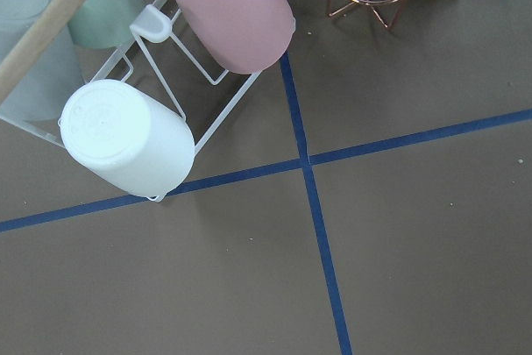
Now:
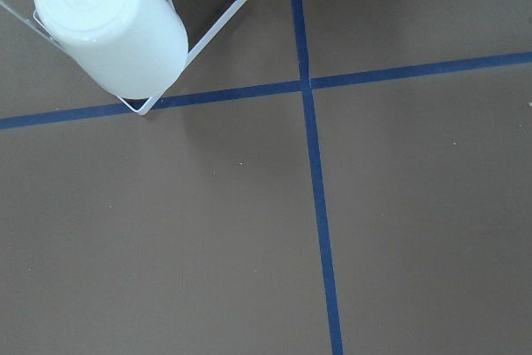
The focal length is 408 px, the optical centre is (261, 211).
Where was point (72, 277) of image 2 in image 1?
out of view
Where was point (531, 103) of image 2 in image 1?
[521, 160]
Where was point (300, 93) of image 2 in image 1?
[300, 170]
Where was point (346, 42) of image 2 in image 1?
[339, 120]
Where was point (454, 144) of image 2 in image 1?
[451, 204]
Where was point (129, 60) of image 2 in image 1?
[144, 172]
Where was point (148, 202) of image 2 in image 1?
[168, 281]
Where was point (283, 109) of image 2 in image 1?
[286, 185]
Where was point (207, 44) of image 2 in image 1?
[212, 134]
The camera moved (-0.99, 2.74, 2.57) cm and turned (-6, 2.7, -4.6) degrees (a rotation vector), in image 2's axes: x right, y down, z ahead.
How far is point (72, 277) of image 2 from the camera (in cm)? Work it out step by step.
Same point in image 1: out of view, so can't triangulate
Estimated depth ≈ 38.0 cm
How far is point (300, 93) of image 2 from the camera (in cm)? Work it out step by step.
Same point in image 1: (300, 170)
Lens distortion: small
With the camera's turn undone = (300, 170) rotated by (6, -2.7, 4.6) degrees = (286, 129)
Shift in y = 129 − 93 = 36 px
Pixels from centre = 129 − 211 = -82 px
Depth = (focal length × move down − pixels from centre × move ahead) ÷ shift = (408 × 2.74 − (-82) × 2.57) ÷ 36 = (1117.92 − (-210.74)) ÷ 36 = 1328.66 ÷ 36 = 36.9 cm
